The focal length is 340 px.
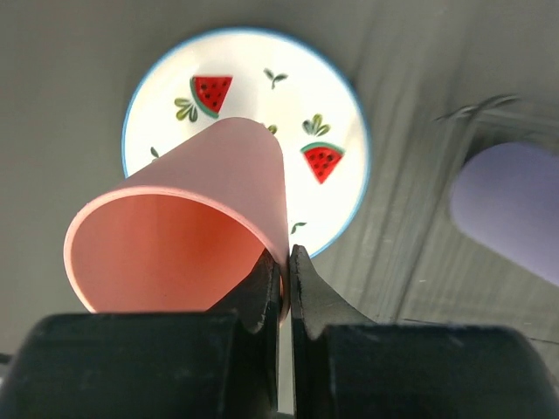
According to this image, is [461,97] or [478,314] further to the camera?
[478,314]

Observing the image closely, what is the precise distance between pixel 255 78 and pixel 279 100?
0.085 feet

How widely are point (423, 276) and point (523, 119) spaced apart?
0.166 metres

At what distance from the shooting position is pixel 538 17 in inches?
10.34

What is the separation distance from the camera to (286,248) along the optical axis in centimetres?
13.0

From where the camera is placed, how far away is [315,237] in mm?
312

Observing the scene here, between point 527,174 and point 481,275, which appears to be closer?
point 527,174

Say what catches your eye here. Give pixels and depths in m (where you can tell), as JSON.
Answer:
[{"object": "pink cup", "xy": [201, 201]}, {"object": "white plate", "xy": [262, 113], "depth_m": 0.283}]

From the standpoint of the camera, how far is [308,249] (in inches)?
12.36

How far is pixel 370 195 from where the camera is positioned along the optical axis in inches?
12.31

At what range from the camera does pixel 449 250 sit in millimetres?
330

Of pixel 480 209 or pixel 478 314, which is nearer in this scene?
pixel 480 209

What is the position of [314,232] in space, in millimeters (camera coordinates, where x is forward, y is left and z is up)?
(312, -28, -21)

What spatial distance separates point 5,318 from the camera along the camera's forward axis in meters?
0.367

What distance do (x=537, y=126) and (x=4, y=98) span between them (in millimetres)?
458

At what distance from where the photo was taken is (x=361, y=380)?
0.098ft

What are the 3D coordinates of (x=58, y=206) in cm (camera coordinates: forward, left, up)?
(32.2, 21.5, 0.3)

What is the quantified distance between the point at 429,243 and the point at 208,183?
10.59 inches
